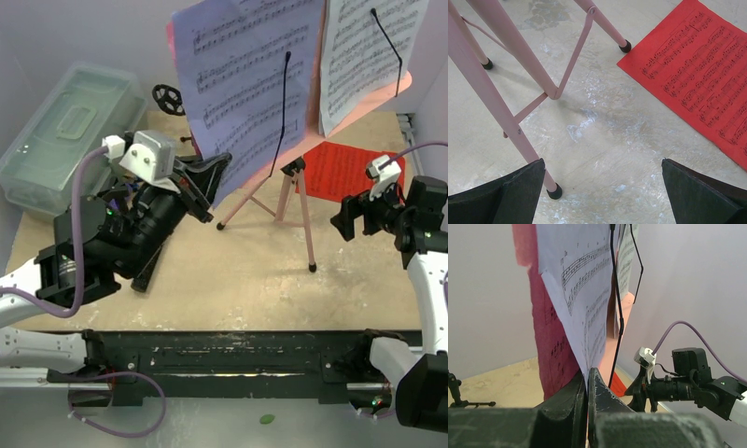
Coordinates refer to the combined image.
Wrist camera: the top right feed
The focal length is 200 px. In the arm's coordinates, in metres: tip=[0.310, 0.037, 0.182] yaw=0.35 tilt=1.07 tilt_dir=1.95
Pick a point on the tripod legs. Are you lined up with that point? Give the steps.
Tripod legs: pixel (485, 81)
Going straight down, the gripper lands at: (610, 175)
Error right in the image ≈ -0.080 m
Error up in the image ≈ 0.055 m
Image right, in the arm's axes = (cos(yaw), sin(yaw)) = (cos(0.35), sin(0.35)) = (0.939, 0.343)
Image up, in the arm's axes = (-sin(yaw), cos(yaw)) = (-0.343, 0.939)
Move = error right * image right + error up * image up = -0.080 * (0.939, 0.343) + 0.055 * (-0.343, 0.939) = (-0.094, 0.024) m
Target = tip + move = (0.310, 0.037) + (-0.094, 0.024) = (0.216, 0.061) m
Length of the move = sqrt((-0.094)^2 + 0.024^2) = 0.097 m
Lined up (within 0.02 m)? 0.097 >= 0.02, so no
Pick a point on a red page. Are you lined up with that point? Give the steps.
Red page: pixel (727, 89)
Going straight down, the gripper lands at: (610, 175)
Error right in the image ≈ 0.199 m
Error up in the image ≈ 0.135 m
Image right, in the arm's axes = (cos(yaw), sin(yaw)) = (cos(0.35), sin(0.35)) = (0.939, 0.343)
Image up, in the arm's axes = (-sin(yaw), cos(yaw)) = (-0.343, 0.939)
Move = error right * image right + error up * image up = 0.199 * (0.939, 0.343) + 0.135 * (-0.343, 0.939) = (0.141, 0.195) m
Target = tip + move = (0.310, 0.037) + (0.141, 0.195) = (0.451, 0.232) m
Length of the move = sqrt(0.141^2 + 0.195^2) = 0.241 m
Lined up (within 0.02 m)? 0.241 >= 0.02, so no
